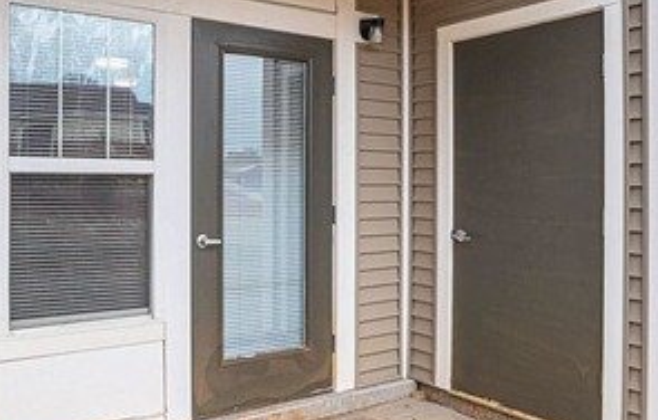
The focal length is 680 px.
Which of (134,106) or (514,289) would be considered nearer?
(134,106)

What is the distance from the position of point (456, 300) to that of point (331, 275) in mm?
716

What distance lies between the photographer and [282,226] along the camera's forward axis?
357cm

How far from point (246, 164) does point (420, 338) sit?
1.50m

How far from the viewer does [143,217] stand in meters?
3.05

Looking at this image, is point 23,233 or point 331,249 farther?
point 331,249

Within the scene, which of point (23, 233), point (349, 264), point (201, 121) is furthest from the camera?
point (349, 264)

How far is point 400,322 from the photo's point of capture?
4.06 metres

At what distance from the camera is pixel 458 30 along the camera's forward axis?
3.80m

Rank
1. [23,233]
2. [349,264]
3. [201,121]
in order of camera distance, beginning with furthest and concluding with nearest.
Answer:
[349,264]
[201,121]
[23,233]

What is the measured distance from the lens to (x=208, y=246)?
3.23 meters

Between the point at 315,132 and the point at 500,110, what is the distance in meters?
0.96

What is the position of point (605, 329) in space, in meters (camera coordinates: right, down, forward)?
(1.22, 0.53, 3.24)

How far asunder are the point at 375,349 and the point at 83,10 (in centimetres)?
240

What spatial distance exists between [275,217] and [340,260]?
1.51 feet

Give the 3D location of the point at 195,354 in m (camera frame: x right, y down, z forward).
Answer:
(-0.65, 0.69, 3.20)

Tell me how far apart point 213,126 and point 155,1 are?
640 mm

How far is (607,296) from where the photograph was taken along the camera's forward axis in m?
3.23

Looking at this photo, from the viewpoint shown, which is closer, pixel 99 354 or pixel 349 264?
pixel 99 354

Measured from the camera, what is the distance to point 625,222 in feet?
10.4

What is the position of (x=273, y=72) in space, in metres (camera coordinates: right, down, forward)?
(-0.31, -0.72, 3.51)

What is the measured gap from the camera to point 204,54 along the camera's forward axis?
3.20 meters

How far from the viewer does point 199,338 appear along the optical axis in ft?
10.5
